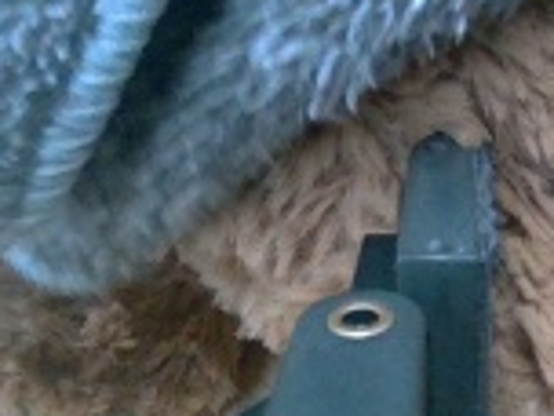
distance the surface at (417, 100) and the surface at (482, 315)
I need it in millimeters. 30 millimeters
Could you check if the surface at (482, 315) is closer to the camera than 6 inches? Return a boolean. True
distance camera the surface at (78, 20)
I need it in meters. 0.10 meters
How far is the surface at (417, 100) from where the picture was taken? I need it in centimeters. 9 centimeters
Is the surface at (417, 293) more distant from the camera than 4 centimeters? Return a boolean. True
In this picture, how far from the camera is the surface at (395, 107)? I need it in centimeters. 9 centimeters
